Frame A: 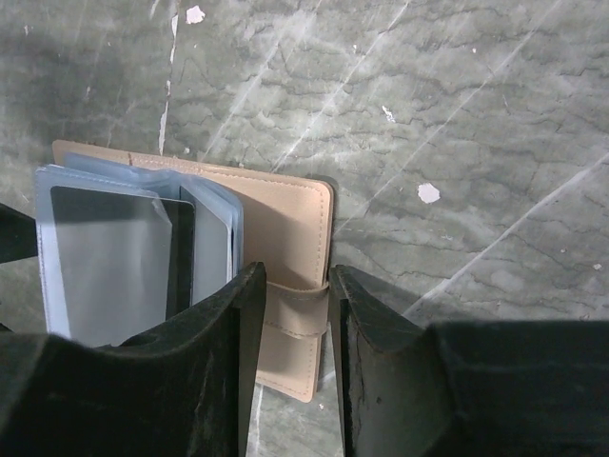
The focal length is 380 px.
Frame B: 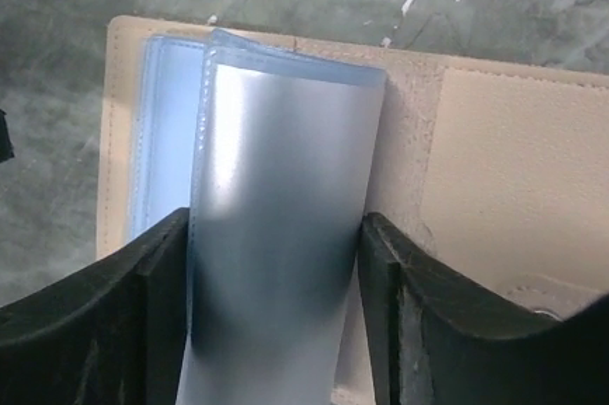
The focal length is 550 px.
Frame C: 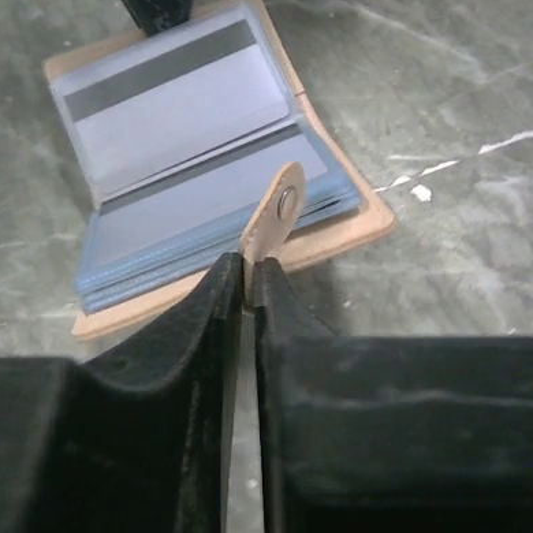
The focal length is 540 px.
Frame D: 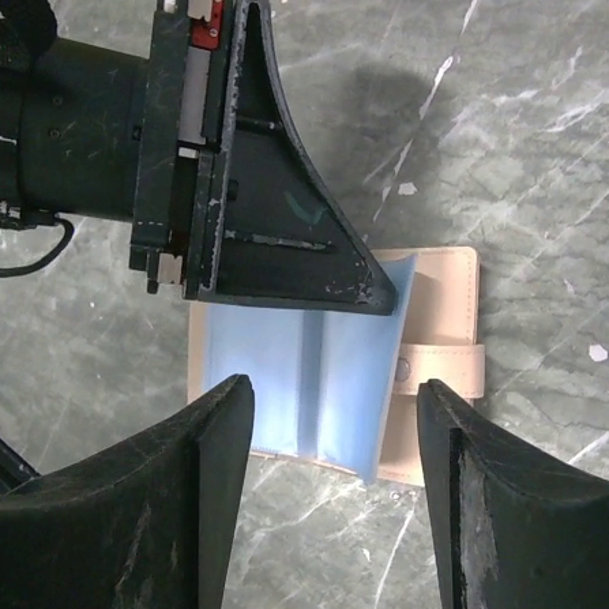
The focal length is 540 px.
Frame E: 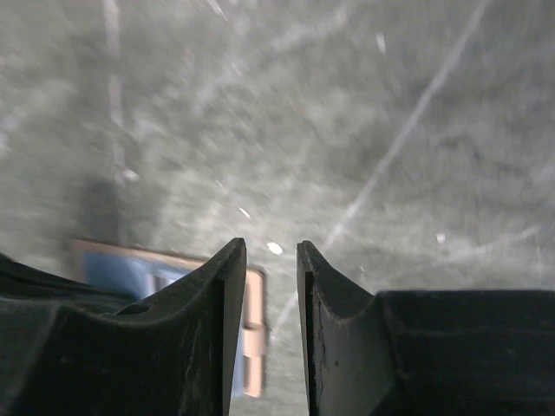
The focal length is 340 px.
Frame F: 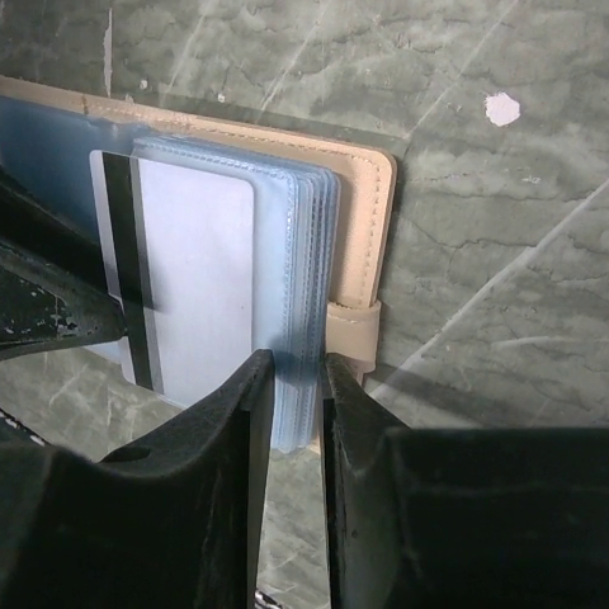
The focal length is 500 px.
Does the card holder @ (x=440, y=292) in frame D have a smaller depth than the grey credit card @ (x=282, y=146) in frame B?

no

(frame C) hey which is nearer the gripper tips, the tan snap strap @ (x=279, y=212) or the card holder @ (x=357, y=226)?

the tan snap strap

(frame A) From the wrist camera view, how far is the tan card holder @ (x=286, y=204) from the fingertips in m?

~0.026 metres

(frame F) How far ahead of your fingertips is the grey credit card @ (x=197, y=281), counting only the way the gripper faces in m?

~0.016 metres

